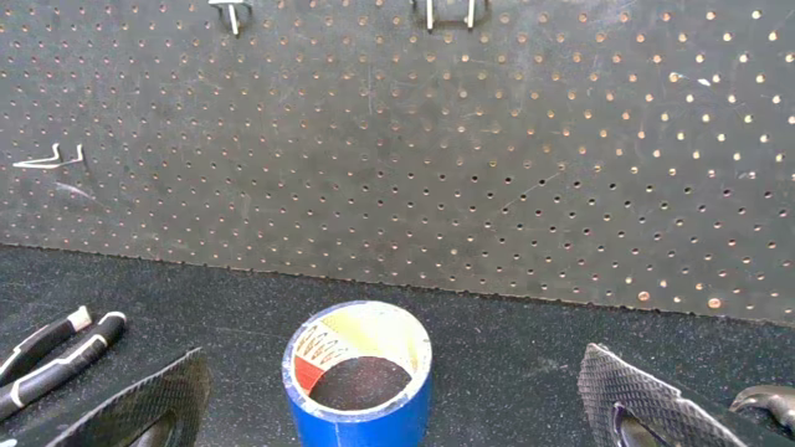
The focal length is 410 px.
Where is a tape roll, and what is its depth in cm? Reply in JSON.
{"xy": [363, 329], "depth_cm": 29.1}
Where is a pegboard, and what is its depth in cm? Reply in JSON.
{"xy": [539, 154], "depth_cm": 30.8}
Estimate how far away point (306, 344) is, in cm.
26.1
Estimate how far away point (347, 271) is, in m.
0.39
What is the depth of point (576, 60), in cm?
27.8
